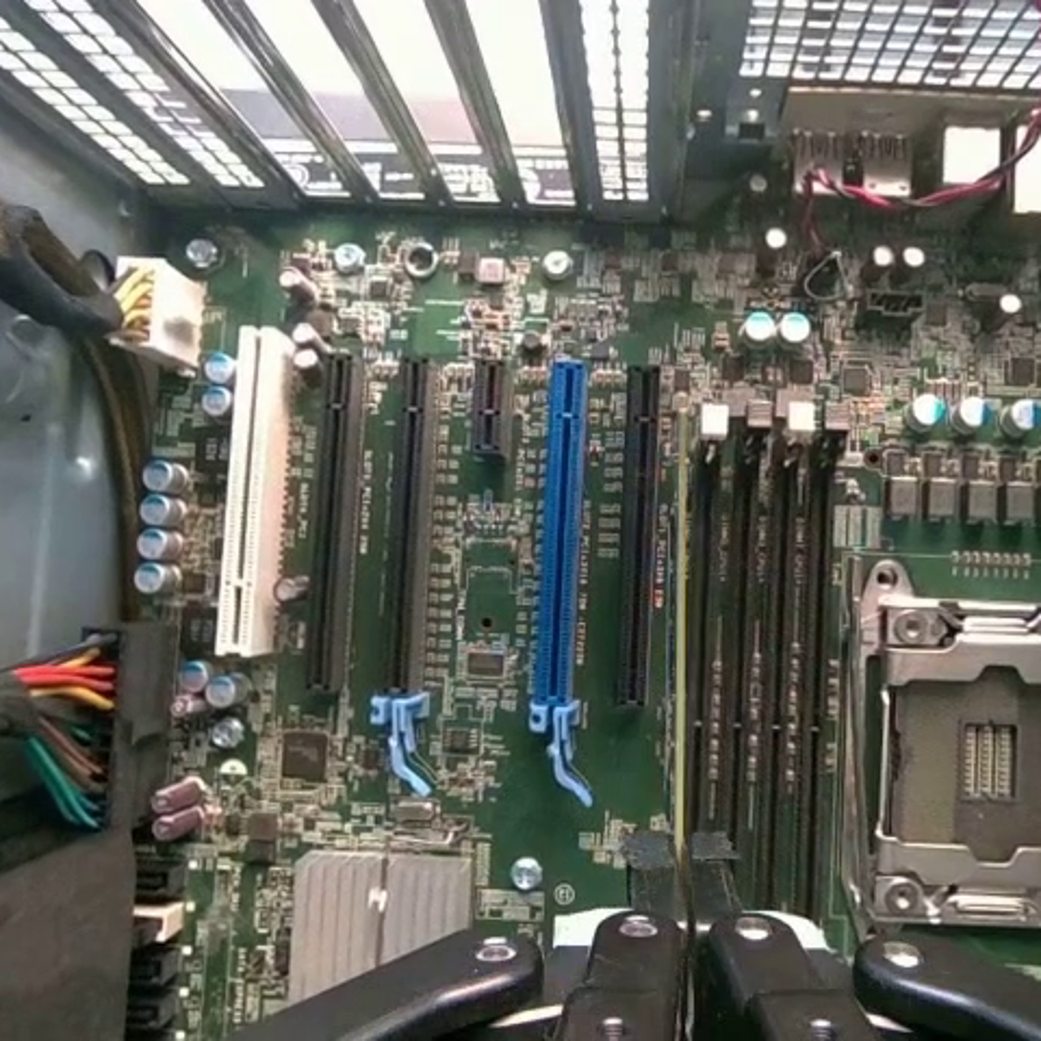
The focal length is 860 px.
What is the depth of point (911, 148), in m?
0.222
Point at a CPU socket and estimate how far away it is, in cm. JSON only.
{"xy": [994, 790], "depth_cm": 22.5}
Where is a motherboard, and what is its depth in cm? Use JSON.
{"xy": [584, 543], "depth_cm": 23.3}
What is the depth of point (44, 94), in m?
0.185
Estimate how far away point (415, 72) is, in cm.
17.4
